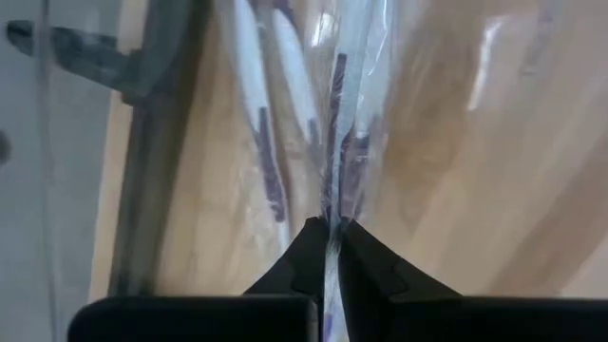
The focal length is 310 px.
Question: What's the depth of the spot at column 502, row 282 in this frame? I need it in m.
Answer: I'd say 0.168 m.

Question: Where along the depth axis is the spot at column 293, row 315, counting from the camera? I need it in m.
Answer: Somewhere near 0.034 m.

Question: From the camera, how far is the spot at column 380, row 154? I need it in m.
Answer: Around 0.156 m.

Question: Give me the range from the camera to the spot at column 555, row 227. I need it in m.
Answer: 0.155 m, roughly.

